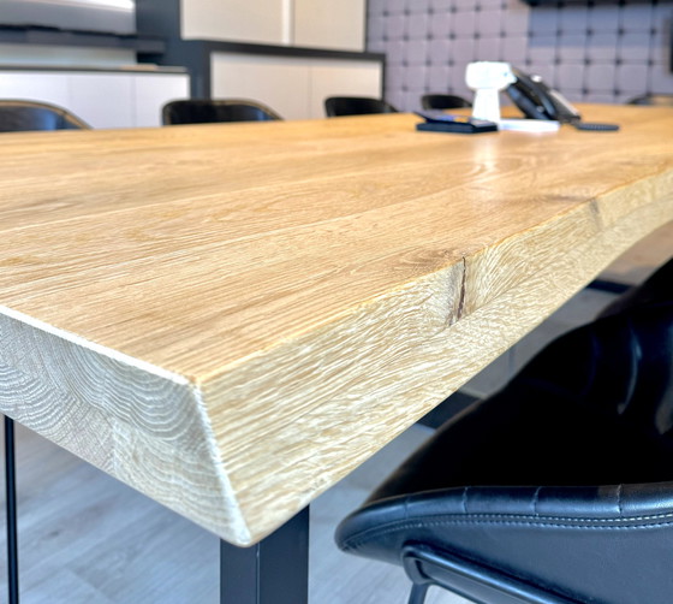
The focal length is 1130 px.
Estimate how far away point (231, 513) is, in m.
1.514
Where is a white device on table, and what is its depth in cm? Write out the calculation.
Position in the image: (488, 87)
Endpoints: (484, 118), (490, 61)
Size in pixels = √((490 - 484)² + (118 - 61)²) = 57 px
Physical size ≈ 15.2 cm
Distance from the camera = focal length × physical size / size in pixels = 1130 × 15.2 / 57 = 301.3 cm
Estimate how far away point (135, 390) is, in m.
1.517
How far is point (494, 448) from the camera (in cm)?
209.7
